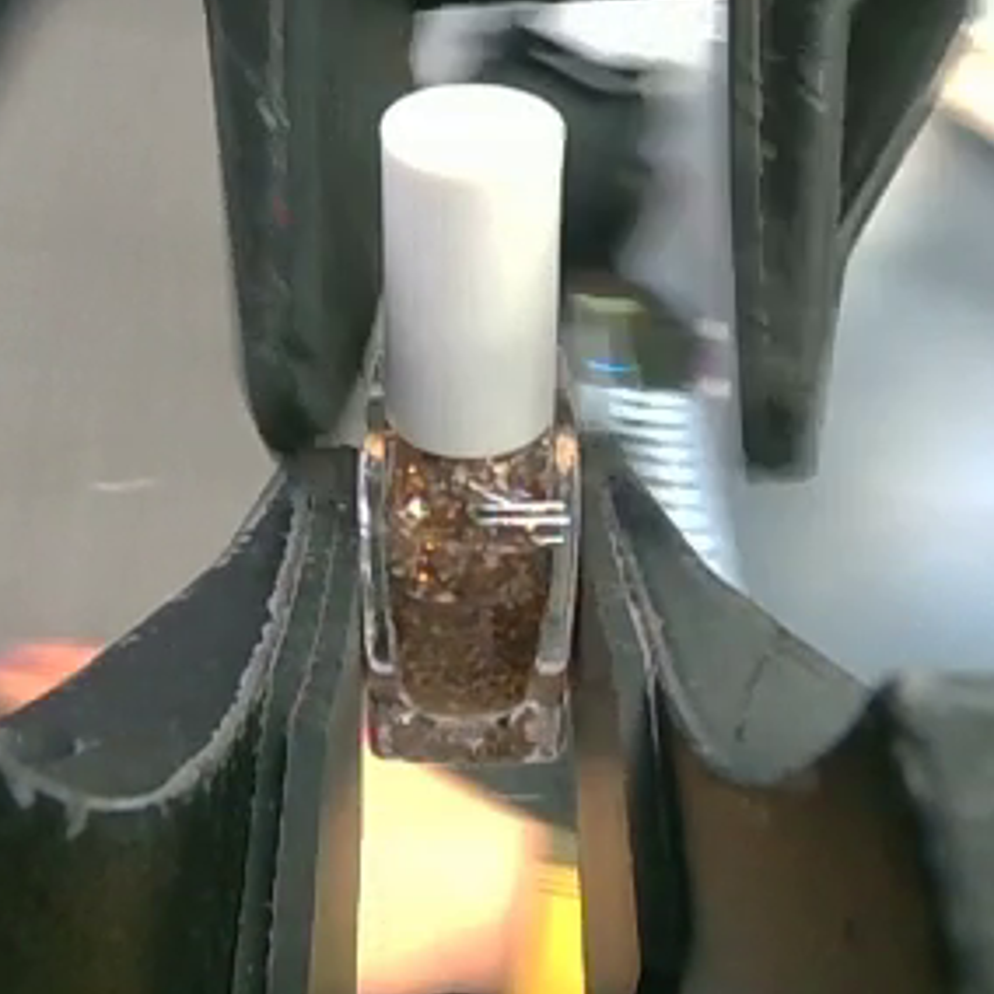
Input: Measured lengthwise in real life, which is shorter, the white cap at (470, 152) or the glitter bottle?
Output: white cap
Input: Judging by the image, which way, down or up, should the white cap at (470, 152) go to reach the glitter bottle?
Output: down
